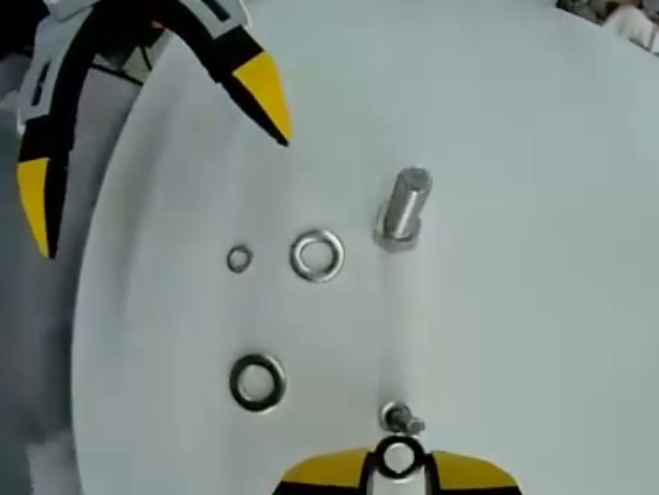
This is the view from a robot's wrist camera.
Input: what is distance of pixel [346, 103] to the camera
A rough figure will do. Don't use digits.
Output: Two hundred eighty-six millimetres
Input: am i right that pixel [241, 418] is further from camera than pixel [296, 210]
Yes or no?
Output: No
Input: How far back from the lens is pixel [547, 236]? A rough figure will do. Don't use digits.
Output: Two hundred thirty-six millimetres
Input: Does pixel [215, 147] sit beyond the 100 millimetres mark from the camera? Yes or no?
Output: Yes
